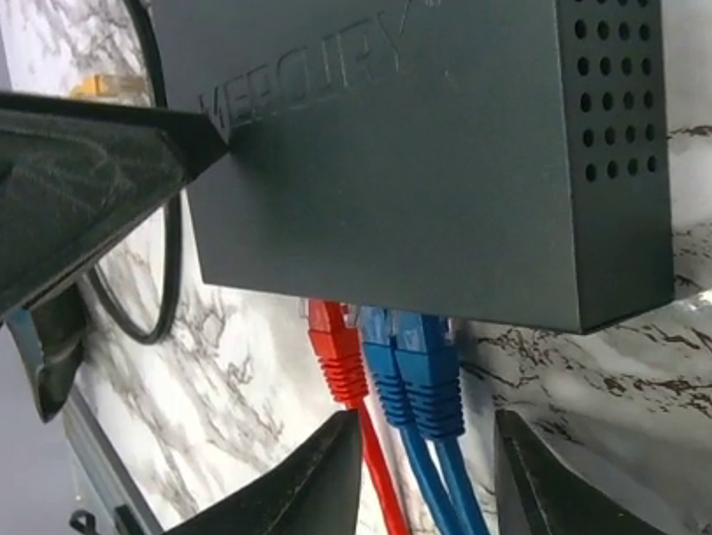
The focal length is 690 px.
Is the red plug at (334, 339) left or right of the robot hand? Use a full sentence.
Relative to my fingers, the red plug at (334, 339) is on my left.
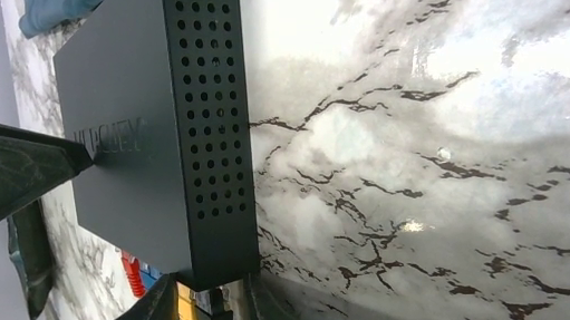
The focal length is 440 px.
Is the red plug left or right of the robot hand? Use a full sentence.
Relative to my fingers, the red plug is on my left.
